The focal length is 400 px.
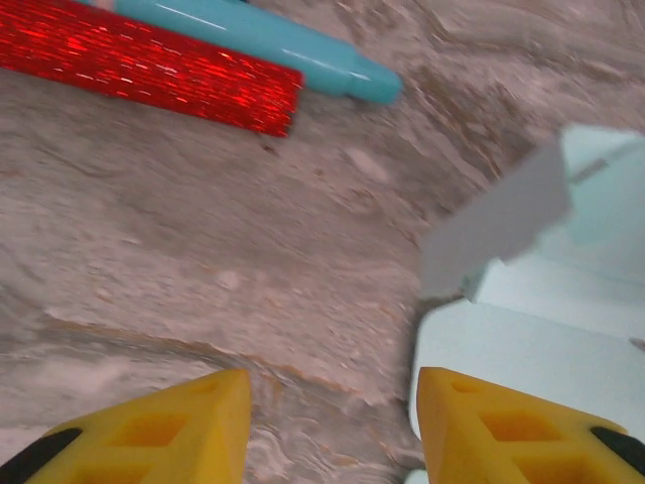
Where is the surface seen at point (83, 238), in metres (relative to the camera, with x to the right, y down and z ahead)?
(-0.124, -0.002, 0.199)

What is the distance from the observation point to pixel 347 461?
0.211 metres

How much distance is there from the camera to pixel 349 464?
211 millimetres

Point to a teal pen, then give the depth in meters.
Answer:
(271, 40), 0.222 meters

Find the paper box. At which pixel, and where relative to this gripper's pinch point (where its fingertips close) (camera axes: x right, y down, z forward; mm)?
(564, 343), offset (163, 34, 177)

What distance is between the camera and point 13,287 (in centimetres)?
18.6

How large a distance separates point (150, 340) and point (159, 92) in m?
0.127

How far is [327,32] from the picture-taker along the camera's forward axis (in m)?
0.271

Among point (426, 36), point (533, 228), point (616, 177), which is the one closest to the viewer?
point (533, 228)

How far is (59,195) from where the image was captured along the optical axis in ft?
0.657

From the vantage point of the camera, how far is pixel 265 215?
230 millimetres

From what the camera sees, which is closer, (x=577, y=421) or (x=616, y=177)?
(x=577, y=421)

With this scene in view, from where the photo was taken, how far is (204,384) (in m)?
0.081

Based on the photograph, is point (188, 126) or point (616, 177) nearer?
point (616, 177)

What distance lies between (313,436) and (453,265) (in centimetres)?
11.6

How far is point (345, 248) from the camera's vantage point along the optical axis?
0.785ft

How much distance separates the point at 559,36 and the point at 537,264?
21.8 cm

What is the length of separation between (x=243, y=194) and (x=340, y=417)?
136mm

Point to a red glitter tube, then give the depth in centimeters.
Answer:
(151, 66), 19.7 centimeters

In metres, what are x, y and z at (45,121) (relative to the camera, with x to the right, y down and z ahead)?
(-0.148, -0.064, 0.206)
